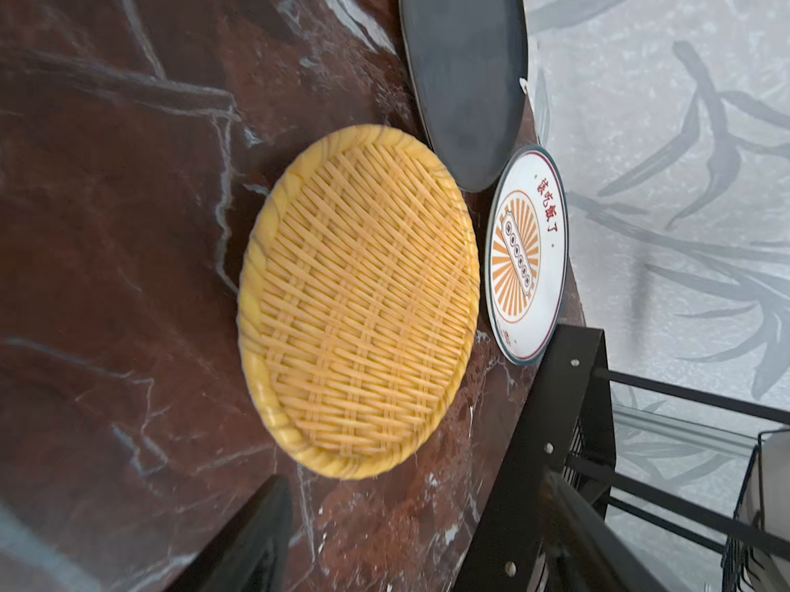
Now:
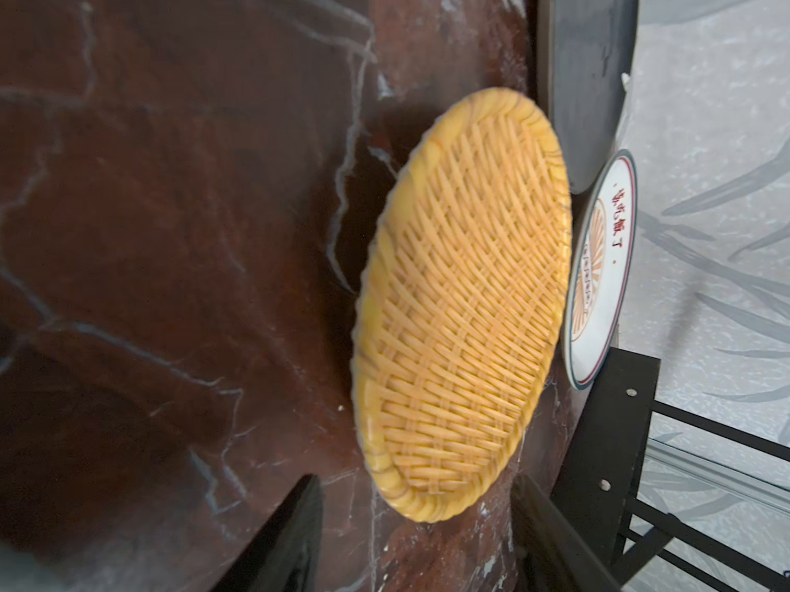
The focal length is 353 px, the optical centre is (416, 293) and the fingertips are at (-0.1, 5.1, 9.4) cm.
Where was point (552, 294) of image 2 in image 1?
[465, 286]
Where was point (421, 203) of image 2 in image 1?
[294, 219]
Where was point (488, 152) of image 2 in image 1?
[364, 174]
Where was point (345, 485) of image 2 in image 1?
[267, 455]
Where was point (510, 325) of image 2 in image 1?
[425, 315]
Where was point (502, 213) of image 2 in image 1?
[396, 220]
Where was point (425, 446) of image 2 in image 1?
[335, 416]
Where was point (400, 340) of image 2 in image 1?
[292, 326]
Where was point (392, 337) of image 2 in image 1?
[281, 323]
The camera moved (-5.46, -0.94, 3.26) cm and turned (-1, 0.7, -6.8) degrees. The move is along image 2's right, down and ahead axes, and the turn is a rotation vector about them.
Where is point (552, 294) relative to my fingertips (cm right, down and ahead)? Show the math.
Same point in image 1: (465, 286)
Lens distortion: small
Corrected for the turn = (465, 286) rotated by (1, -0.7, 6.8) degrees = (461, 285)
Disparity in x = 461 − 552 = -91 px
Pixels from centre = 461 − 416 = 45 px
Depth = (focal length × move right − pixels from centre × move ahead) / disparity = (353 × (-5.46) − 45 × 3.26) / (-91) = (-1927.38 − 146.7) / (-91) = -2074.08 / (-91) = 22.8 cm
Right of the camera = (x − centre x) × depth / focal length = (552 − 416) × 22.8 / 353 = 8.8 cm
Down from the camera = (y − centre y) × depth / focal length = (294 − 293) × 22.8 / 353 = 0.1 cm
From the fingertips = (right, down, depth) − fingertips = (8.8, 0.1, 22.8) − (-0.1, 5.1, 9.4) = (8.9, -5.0, 13.4) cm
Between the fingers? no
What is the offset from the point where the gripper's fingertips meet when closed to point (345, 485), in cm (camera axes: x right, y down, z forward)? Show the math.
Same point in image 1: (267, 455)
Lens distortion: small
Corrected for the turn = (267, 455) rotated by (1, -0.7, 6.8) degrees = (245, 430)
Disparity in x = 245 − 345 = -100 px
Pixels from centre = 245 − 416 = -171 px
Depth = (focal length × move right − pixels from centre × move ahead) / disparity = (353 × (-5.46) − (-171) × 3.26) / (-100) = (-1927.38 − (-557.46)) / (-100) = -1369.92 / (-100) = 13.7 cm
Right of the camera ≈ -2.8 cm
Down from the camera ≈ 7.0 cm
From the fingertips = (right, down, depth) − fingertips = (-2.8, 7.0, 13.7) − (-0.1, 5.1, 9.4) = (-2.7, 1.9, 4.3) cm
Between the fingers? no
